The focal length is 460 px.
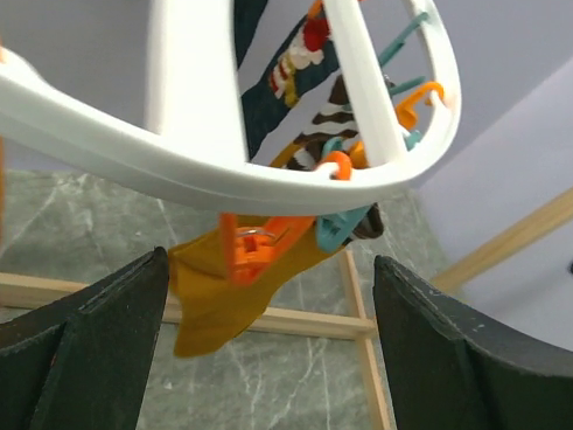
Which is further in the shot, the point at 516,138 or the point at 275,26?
the point at 516,138

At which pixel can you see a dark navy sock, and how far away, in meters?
(250, 6), 0.340 meters

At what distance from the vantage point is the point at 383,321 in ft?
0.444

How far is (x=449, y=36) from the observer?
636mm

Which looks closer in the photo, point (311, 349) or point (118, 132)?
point (118, 132)

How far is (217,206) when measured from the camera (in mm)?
118

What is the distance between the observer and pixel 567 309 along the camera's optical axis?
0.759 metres

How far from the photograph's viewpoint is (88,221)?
564mm

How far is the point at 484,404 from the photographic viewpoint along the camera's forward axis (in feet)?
0.223

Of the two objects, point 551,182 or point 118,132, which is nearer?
point 118,132

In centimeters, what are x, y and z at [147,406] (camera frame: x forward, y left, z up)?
(48.3, 14.7, -20.2)

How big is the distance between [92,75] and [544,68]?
0.706 metres

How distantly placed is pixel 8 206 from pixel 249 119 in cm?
33.1

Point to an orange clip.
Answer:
[249, 250]

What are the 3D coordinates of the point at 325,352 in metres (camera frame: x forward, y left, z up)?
(0.636, -0.054, -0.190)

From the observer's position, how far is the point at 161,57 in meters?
0.114

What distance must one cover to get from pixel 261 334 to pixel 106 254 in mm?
221

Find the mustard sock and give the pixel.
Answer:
(214, 302)

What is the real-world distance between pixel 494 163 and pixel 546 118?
119 millimetres

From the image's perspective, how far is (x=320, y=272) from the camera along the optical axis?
714 millimetres
